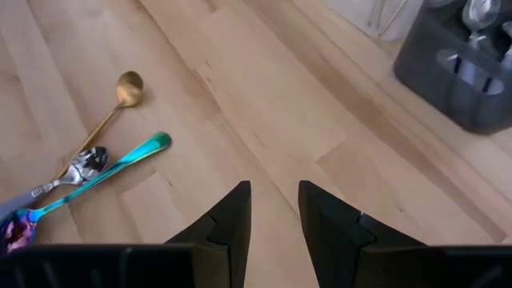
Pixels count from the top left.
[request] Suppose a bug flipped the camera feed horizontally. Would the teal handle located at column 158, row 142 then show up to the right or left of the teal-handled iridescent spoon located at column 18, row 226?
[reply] left
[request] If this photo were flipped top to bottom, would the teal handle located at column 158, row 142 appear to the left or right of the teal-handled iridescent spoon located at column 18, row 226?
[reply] right
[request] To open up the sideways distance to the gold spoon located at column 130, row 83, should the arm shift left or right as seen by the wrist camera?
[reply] right
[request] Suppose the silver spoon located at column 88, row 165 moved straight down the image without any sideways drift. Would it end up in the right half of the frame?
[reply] no
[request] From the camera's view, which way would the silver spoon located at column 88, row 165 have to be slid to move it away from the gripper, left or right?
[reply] left
